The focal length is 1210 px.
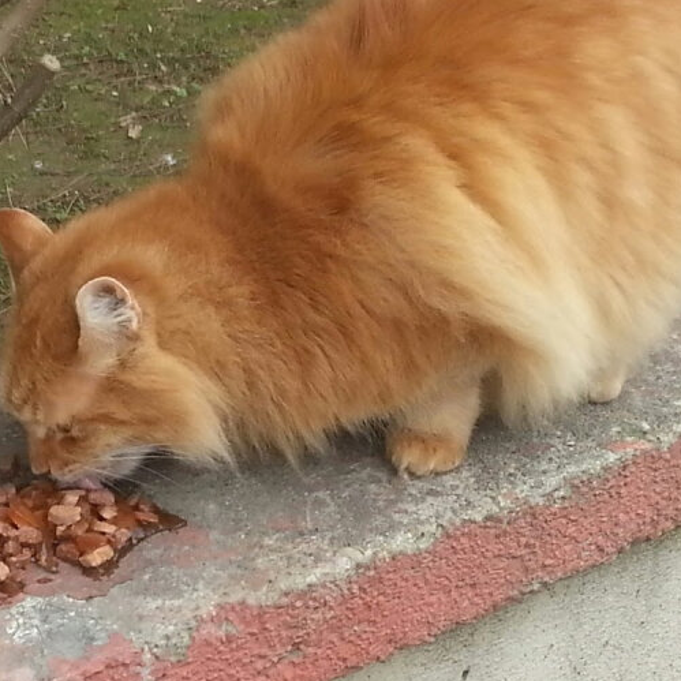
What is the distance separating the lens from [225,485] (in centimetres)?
172

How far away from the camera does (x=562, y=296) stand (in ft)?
5.59

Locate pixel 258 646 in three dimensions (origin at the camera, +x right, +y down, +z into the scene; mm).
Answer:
(-102, 382, 1504)

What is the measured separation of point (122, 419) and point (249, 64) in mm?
602

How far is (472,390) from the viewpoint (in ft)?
5.79

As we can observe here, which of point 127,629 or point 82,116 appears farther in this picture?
point 82,116

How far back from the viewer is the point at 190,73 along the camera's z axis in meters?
4.21

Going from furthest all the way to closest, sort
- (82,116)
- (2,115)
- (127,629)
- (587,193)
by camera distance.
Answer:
(82,116) → (2,115) → (587,193) → (127,629)

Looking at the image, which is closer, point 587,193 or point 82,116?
point 587,193

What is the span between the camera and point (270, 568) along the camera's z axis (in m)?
1.54

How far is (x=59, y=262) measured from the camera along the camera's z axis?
1.64 metres

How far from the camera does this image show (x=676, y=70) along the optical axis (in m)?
1.82

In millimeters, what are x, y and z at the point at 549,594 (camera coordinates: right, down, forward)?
(311, 378, 1791)

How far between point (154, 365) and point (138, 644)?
35cm

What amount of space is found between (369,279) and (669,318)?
61 centimetres

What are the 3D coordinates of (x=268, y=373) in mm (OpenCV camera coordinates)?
(-96, 43, 1600)

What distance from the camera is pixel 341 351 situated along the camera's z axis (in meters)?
1.60

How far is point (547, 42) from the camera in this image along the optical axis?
170 cm

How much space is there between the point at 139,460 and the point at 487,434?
1.76ft

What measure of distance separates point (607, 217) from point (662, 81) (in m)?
0.23

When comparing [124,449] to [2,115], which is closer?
[124,449]

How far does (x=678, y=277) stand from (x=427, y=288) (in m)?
0.52

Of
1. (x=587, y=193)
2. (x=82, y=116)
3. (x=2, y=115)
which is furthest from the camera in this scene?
(x=82, y=116)
